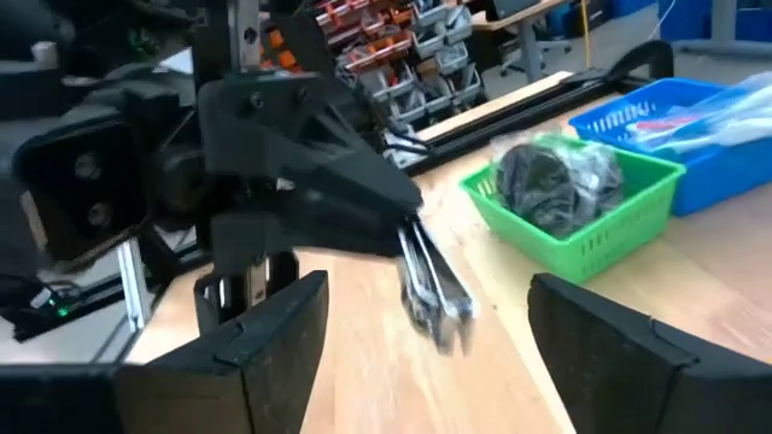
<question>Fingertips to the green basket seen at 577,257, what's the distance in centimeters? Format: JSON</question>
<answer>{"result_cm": 20.8}</answer>
